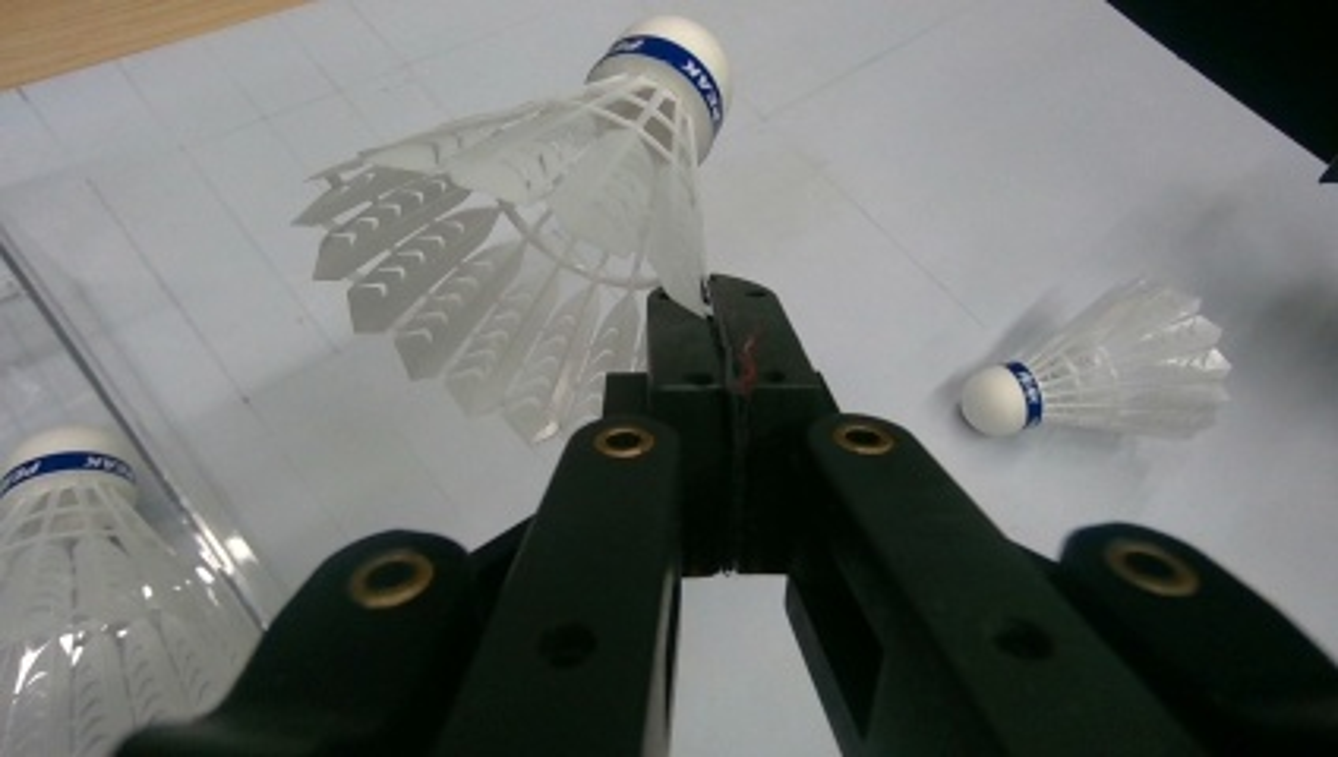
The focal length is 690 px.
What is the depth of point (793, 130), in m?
0.318
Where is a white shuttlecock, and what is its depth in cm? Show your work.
Pixel: (1128, 373)
Edge pixels: (1096, 304), (1096, 427)
Span in the image = 427 - 304 = 123 px
Physical span ~ 4.6 cm
Depth = focal length * physical span / span in the image = 690 * 4.6 / 123 = 25.8 cm
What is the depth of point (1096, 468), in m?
0.269
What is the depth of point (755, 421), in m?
0.086
